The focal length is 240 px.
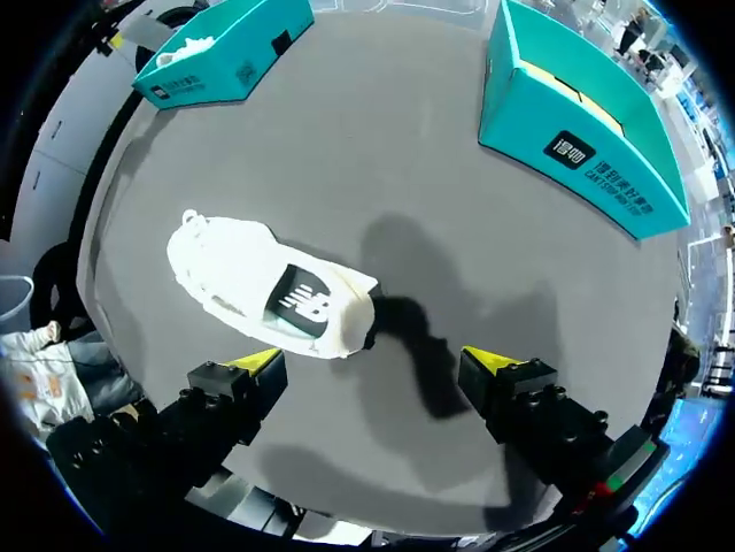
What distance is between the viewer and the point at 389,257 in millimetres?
271

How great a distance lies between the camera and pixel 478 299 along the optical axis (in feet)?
0.840

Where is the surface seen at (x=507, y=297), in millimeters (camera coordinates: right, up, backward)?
(161, -37, -253)

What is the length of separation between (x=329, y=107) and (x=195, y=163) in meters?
0.249

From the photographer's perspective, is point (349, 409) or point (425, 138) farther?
point (425, 138)

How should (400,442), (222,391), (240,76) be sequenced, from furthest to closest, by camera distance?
(240,76)
(400,442)
(222,391)

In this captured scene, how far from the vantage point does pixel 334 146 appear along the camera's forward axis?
293 mm

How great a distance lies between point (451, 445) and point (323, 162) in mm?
402

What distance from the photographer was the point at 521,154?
25.0 cm

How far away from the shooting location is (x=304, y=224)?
28.4 cm

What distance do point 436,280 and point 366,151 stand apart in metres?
0.182

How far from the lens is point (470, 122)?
281mm

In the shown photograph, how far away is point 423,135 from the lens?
284 mm

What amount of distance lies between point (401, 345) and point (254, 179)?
0.947 feet

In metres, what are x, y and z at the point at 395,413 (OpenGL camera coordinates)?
(0.030, -0.174, -0.249)

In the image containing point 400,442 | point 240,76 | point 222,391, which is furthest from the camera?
point 240,76

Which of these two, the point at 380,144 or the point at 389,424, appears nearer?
the point at 389,424

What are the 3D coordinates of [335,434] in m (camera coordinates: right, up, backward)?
(-0.043, -0.211, -0.251)

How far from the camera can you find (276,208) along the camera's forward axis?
0.290m

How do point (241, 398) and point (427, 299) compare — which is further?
point (427, 299)

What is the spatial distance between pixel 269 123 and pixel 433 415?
466mm

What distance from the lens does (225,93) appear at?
0.302m

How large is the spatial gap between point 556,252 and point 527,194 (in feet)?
0.279
